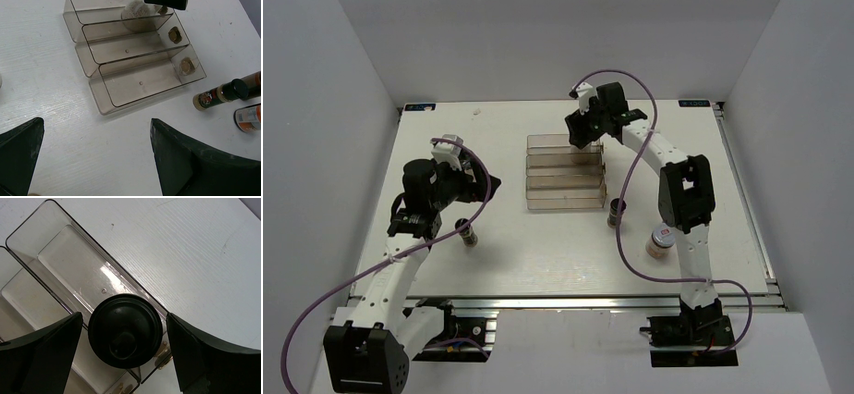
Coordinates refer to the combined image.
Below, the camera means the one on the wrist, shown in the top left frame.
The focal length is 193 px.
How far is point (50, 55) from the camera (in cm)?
36.6
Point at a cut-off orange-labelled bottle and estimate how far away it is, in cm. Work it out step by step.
Position in the image: (250, 118)
Edges: (247, 106), (252, 130)
Apparent span = sqrt((252 - 247)^2 + (130 - 106)^2) = 25 px
True span: about 5.9 cm
Depth = focal length * true span / apparent span = 193 * 5.9 / 25 = 45.5 cm
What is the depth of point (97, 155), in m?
0.34
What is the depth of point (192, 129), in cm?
43.1
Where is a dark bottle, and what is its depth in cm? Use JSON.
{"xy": [219, 94], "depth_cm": 39.2}
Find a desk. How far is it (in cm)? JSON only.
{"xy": [72, 128], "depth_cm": 34.0}
